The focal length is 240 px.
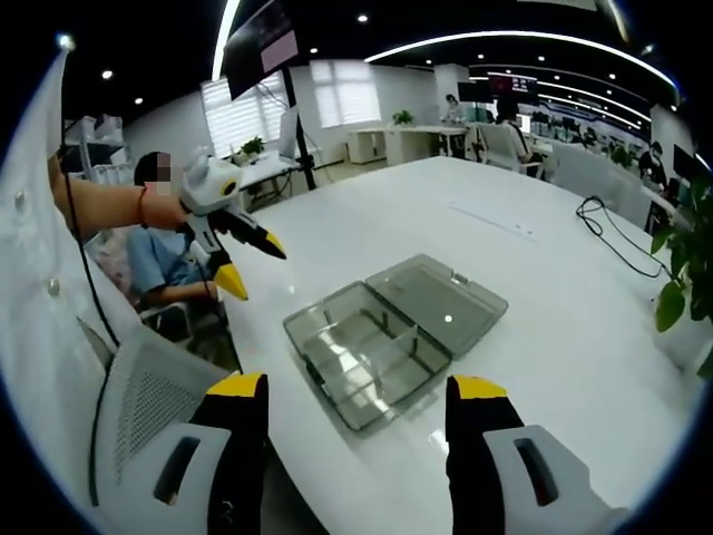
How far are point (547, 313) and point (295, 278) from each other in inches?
16.57

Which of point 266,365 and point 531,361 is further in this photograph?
point 266,365

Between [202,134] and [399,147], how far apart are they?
3902mm

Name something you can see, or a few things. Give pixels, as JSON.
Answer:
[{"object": "grey mesh chair", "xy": [145, 412]}]

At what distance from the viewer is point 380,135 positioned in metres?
4.349

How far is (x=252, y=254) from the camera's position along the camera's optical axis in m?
0.517

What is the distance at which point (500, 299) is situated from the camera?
259 mm

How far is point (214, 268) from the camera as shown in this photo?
235mm

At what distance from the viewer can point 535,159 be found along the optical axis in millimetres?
1445

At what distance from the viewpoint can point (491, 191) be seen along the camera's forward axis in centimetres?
65.3

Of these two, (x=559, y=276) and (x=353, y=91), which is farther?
(x=353, y=91)

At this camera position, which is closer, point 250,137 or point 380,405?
point 380,405

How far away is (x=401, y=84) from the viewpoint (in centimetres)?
448.2

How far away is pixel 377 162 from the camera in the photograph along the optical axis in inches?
179.69

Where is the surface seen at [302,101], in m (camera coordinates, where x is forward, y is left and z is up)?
(3.927, 1.155, 3.609)

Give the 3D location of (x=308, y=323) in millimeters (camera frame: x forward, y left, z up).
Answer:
(287, 62, -64)

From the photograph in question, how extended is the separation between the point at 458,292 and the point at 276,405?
0.880ft

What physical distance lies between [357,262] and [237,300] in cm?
23.0
